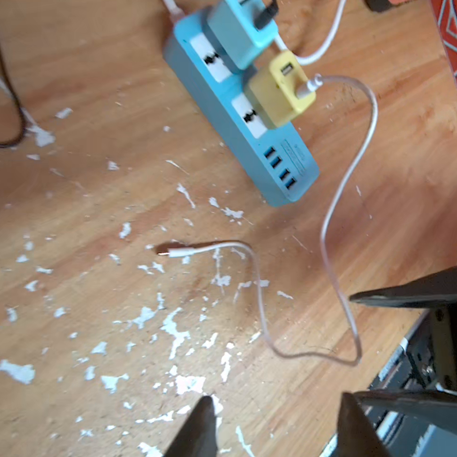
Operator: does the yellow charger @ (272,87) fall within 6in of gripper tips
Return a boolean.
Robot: False
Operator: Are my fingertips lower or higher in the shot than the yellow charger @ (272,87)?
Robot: Lower
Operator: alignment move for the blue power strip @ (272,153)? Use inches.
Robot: left: 0.0 and up: 0.8
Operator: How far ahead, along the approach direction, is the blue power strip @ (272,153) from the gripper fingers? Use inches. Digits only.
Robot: 8.2
